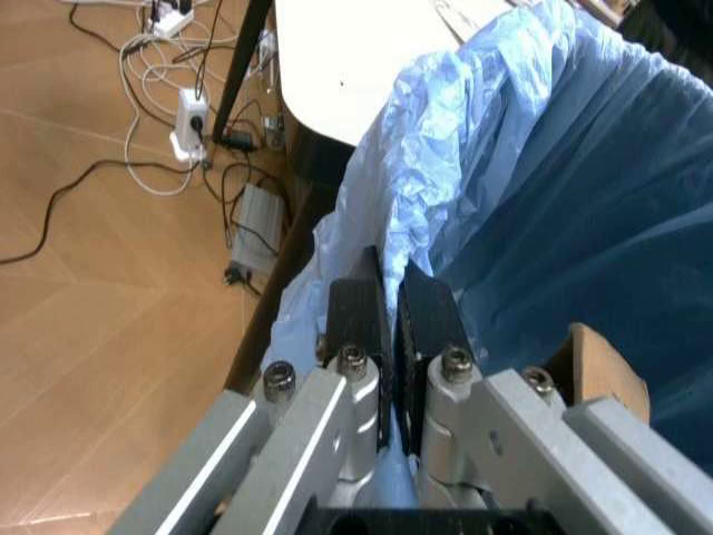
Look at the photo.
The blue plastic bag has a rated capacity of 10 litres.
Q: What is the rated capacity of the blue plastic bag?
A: The blue plastic bag has a rated capacity of 10 litres.
Q: What distance is the spot at column 641, row 71 from the camera at, in cm? Leave out the unit.
A: 17.3
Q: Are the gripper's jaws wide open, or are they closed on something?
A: The gripper's jaws are closed on a piece of thin plastic.
Q: quick q: the light-blue bag at column 557, row 167 farther from cam than the spot at column 412, row 196? (yes/no)
A: Yes
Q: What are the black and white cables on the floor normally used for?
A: They are normally used to carry electrical power or signals to devices.
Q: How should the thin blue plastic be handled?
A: Gently, to avoid tearing it.
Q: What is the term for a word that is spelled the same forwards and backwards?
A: Such a word is called a palindrome.
